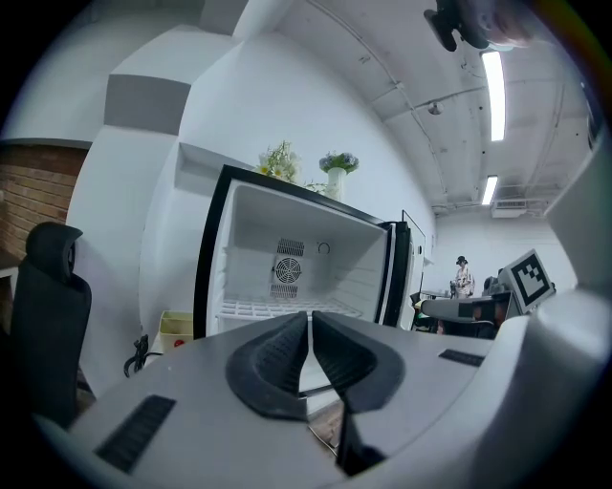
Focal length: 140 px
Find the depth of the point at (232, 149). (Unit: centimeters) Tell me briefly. The point at (232, 149) appears at a camera distance of 50.1cm.
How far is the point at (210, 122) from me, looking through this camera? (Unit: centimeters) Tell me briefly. The estimated depth of the point at (210, 122) from the camera is 43.3cm.
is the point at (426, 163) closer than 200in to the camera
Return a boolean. True
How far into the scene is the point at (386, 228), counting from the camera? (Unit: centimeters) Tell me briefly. The distance from the camera to the point at (386, 228) is 33.2cm.
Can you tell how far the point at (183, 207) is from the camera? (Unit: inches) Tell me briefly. From the lens, the point at (183, 207) is about 20.1in away.
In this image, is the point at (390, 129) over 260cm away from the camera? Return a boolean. False
